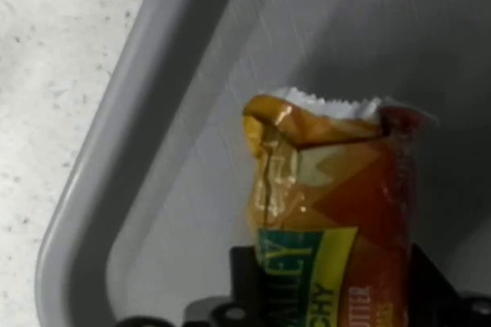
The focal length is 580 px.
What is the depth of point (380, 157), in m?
0.140
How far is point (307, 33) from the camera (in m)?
0.172
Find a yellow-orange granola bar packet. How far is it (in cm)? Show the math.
Location: (334, 186)
Edges: (255, 248), (407, 259)
Size in the image = √((407 - 255)² + (259 - 248)²) = 152 px
Real size ≈ 3.8 cm
Distance from the camera = focal length · real size / size in the image = 580 · 3.8 / 152 = 14.5 cm
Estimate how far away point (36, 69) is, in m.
0.182
